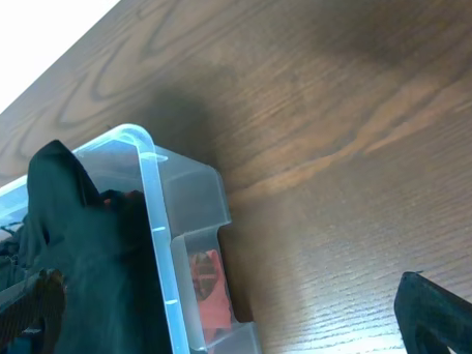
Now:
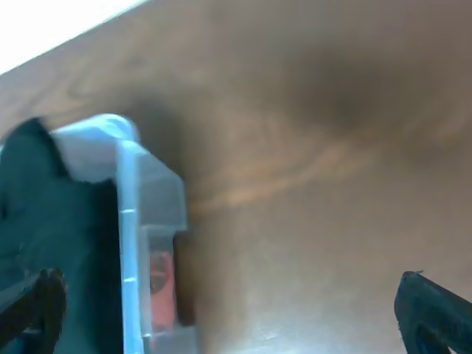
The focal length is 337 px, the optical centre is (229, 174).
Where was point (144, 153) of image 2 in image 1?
[167, 158]
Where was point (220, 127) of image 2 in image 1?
[249, 107]
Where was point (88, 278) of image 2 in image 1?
[129, 306]
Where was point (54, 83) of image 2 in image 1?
[76, 87]
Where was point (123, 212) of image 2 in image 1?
[155, 230]
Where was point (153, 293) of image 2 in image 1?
[202, 300]
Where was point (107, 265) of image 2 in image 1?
[146, 288]
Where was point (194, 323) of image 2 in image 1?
[251, 319]
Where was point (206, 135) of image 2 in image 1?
[234, 118]
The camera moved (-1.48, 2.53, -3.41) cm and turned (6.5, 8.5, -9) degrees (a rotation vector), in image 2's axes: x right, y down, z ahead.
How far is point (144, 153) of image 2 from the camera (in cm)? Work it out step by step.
Same point in image 1: (167, 158)
Lens distortion: small
Without the rotation = (167, 158) rotated by (-6.5, -8.5, 9) degrees = (114, 182)
Shift in x = 114 - 144 = -30 px
Pixels from centre = 114 - 229 = -115 px
Depth = (focal length · move right - pixels from centre · move ahead) / shift = (337 · (-1.48) - (-115) · (-3.41)) / (-30) = (-498.76 - 392.15) / (-30) = -890.91 / (-30) = 29.7 cm
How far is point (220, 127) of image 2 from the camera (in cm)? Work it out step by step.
Same point in image 1: (249, 107)
Lens distortion: small
Without the rotation = (249, 107) rotated by (-6.5, -8.5, 9) degrees = (206, 146)
Shift in y = 146 - 127 = 19 px
Pixels from centre = 146 - 174 = -28 px
Depth = (focal length · move down - pixels from centre · move ahead) / shift = (337 · 2.53 - (-28) · (-3.41)) / 19 = (852.61 - 95.48) / 19 = 757.13 / 19 = 39.8 cm
